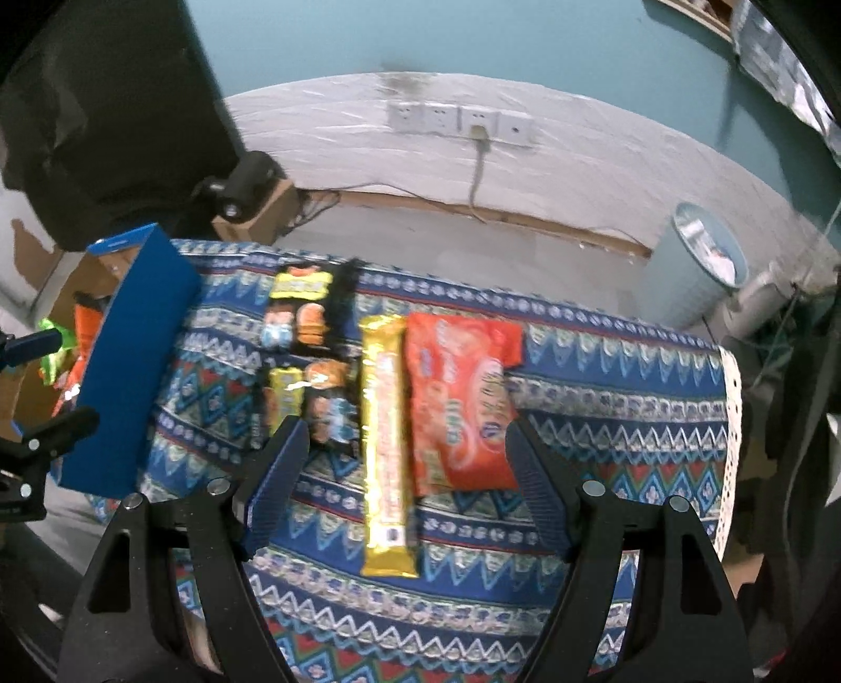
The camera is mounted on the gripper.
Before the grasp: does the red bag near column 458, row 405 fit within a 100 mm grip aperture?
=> yep
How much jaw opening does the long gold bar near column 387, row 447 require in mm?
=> 38
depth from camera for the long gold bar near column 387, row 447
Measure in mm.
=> 235
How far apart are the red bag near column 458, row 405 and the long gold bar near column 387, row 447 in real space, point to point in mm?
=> 62
